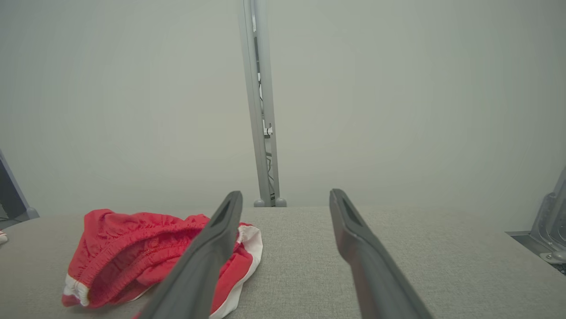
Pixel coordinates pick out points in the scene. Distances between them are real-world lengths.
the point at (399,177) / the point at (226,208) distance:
700 mm
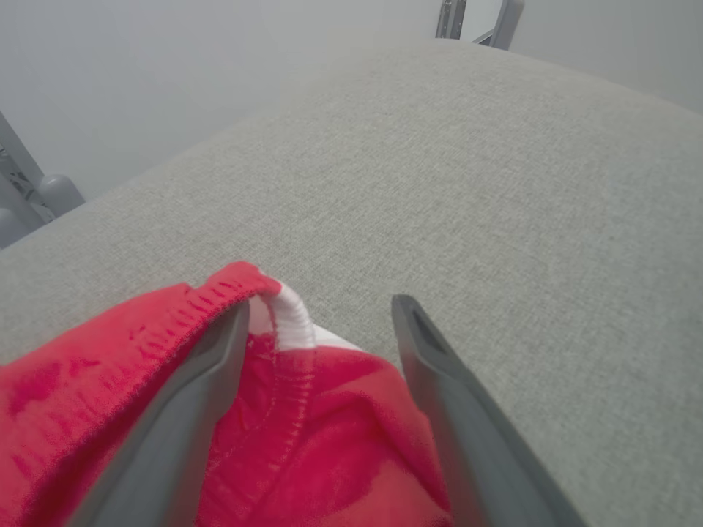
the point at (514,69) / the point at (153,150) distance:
454 mm
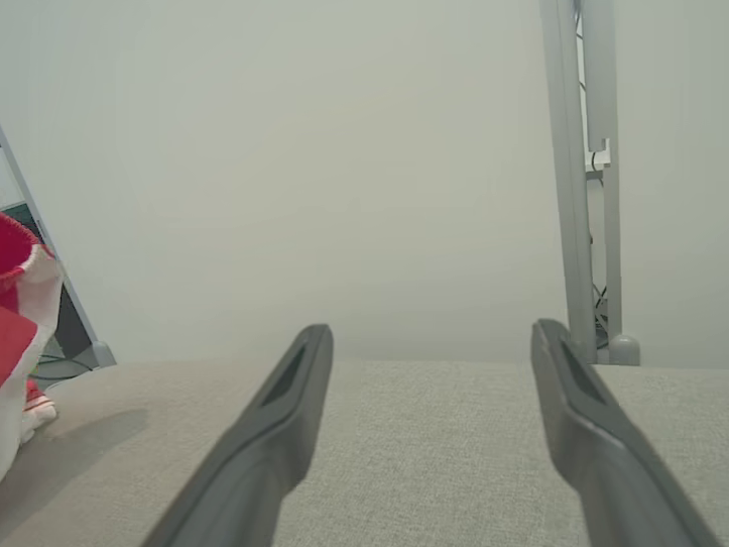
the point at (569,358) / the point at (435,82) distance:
569 mm
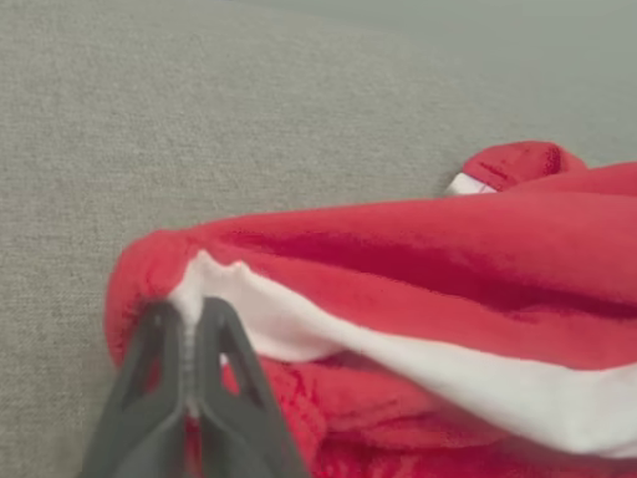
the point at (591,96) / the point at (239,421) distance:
425 mm
